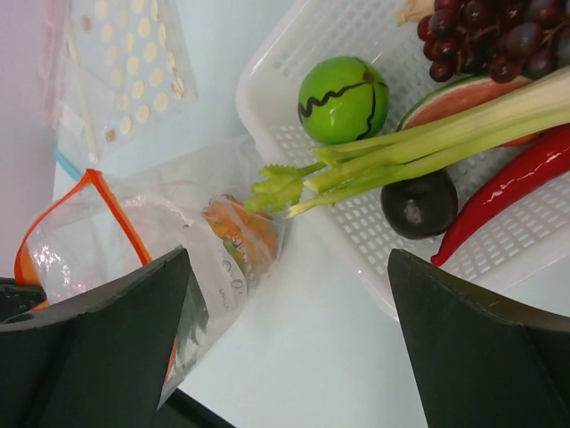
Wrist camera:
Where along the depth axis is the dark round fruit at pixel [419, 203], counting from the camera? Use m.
The dark round fruit at pixel [419, 203] sits about 0.291 m away.
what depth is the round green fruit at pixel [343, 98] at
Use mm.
I'd estimate 288 mm.
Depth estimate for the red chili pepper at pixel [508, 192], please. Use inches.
I'd estimate 11.2 in.
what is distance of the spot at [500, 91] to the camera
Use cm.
Roughly 25.7 cm.
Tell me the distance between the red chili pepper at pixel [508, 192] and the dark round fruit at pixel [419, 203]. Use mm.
Roughly 72 mm in a straight line.
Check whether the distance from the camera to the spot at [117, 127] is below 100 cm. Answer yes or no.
Yes
